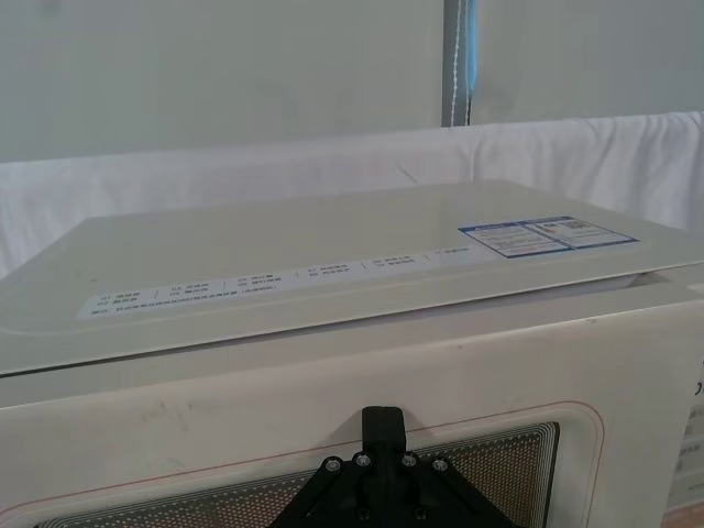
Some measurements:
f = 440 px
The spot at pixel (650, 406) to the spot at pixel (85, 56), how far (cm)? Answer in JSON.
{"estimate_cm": 77.6}
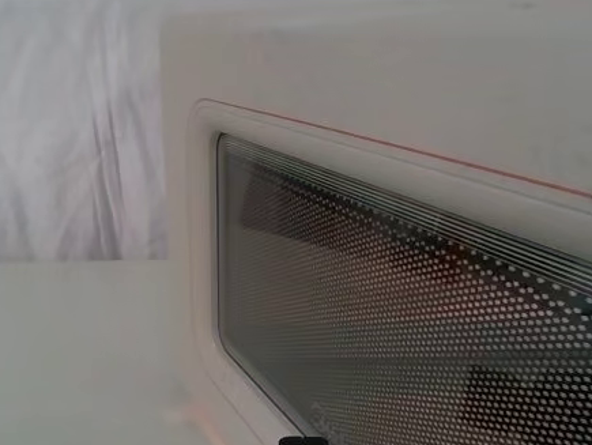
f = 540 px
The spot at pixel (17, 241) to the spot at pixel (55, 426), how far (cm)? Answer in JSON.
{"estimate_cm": 39.4}
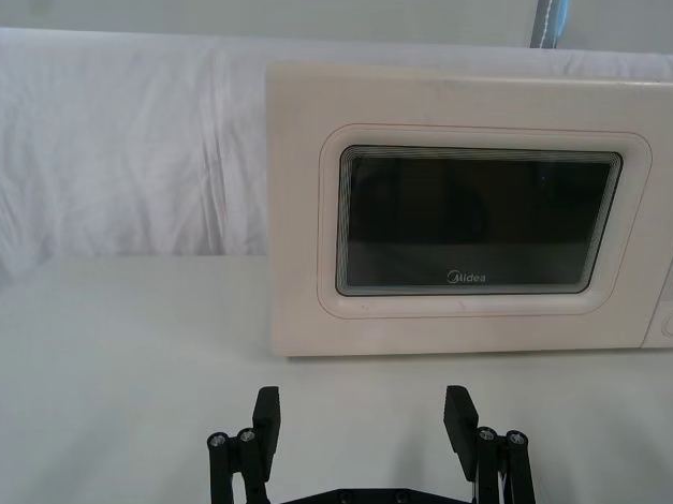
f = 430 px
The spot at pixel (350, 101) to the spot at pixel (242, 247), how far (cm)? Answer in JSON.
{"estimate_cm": 45.5}
